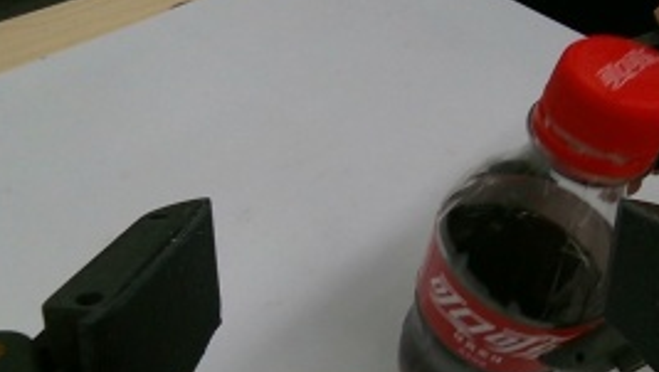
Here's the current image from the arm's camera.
> the surface at <349, 149> further than 0.53 metres from cam
Write 1 for yes and 0 for no.
0
> the surface at <248, 131> further than 0.29 metres from cam
Write 1 for yes and 0 for no.
1
> the surface at <445, 121> further than 0.2 metres from cam
Write 1 for yes and 0 for no.
1
> the surface at <260, 77> further than 0.6 metres from cam
Write 1 for yes and 0 for no.
0
> the surface at <265, 144> further than 0.2 metres from cam
Write 1 for yes and 0 for no.
1
> the surface at <72, 195> further than 0.4 metres from cam
Write 1 for yes and 0 for no.
0
> Tell me how far into the scene the surface at <228, 291> sits, measured from the camera. In meters, please.
0.294 metres
